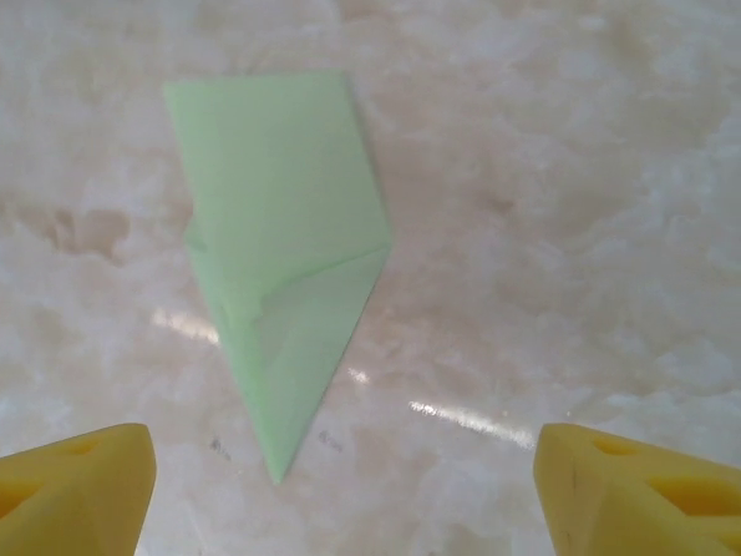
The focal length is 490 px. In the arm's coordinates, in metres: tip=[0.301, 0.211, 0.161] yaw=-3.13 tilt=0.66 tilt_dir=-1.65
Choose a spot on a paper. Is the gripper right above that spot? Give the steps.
Paper: at (282, 271)
Where the gripper would land: (323, 395)
Error right in the picture ≈ -0.021 m
Error up in the picture ≈ 0.063 m
Picture right, in the arm's axes = (cos(yaw), sin(yaw)) = (cos(-3.13), sin(-3.13)) = (-1.000, -0.012)
Picture up, in the arm's axes = (-sin(yaw), cos(yaw)) = (0.012, -1.000)
Move = error right * picture right + error up * picture up = -0.021 * (-1.000, -0.012) + 0.063 * (0.012, -1.000) = (0.022, -0.063) m
Target = tip + move = (0.301, 0.211) + (0.022, -0.063) = (0.323, 0.148) m
Length of the move = sqrt(0.022^2 + (-0.063)^2) = 0.067 m
Lined up (within 0.02 m)? 0.067 >= 0.02, so no
